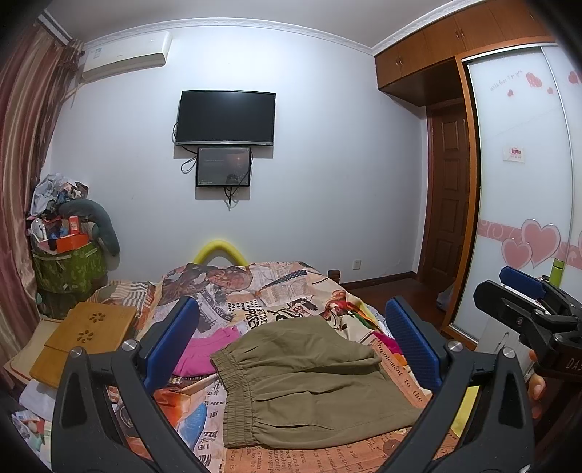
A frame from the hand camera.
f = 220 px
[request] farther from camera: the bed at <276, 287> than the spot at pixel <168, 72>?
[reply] no
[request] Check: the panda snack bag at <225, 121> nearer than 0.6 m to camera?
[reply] not in frame
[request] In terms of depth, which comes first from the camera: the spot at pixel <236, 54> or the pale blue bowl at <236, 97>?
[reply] not in this picture
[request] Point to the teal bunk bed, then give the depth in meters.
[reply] teal bunk bed not found
